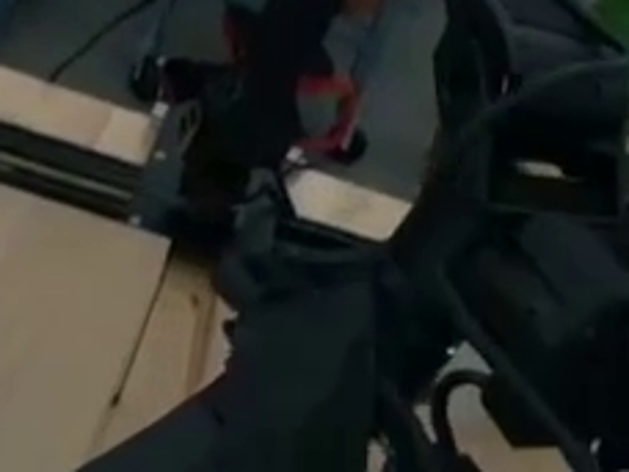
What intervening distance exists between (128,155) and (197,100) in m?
0.16

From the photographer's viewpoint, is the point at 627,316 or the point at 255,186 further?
the point at 255,186

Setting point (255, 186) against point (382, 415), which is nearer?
point (382, 415)

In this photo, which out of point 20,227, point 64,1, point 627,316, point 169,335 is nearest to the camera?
point 627,316

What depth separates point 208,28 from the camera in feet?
9.77

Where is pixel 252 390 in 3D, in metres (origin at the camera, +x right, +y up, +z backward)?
(-0.005, -0.013, -0.080)

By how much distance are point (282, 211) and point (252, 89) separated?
6.72 inches

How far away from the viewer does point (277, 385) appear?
0.263 feet

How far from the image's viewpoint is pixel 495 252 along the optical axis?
1.196 feet

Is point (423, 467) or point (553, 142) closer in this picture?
point (553, 142)

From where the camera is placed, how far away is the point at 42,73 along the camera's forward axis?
8.138 ft

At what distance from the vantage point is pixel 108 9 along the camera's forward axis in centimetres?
287.7

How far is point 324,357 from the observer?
86 mm

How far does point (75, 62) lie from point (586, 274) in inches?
95.20

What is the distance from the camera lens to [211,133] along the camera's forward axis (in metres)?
0.72

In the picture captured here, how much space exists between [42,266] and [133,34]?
7.978ft

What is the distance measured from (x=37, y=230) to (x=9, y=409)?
0.13 metres

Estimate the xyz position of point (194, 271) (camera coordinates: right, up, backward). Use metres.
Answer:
(-0.099, -0.030, -0.787)

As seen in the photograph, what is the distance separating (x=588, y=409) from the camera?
33.8 centimetres

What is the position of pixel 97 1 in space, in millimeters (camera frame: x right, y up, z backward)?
(-671, 741, -2886)

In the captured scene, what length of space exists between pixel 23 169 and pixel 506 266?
52.5cm

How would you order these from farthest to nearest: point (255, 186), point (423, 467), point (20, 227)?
point (255, 186) > point (20, 227) > point (423, 467)

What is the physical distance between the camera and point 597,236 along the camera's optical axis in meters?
0.36
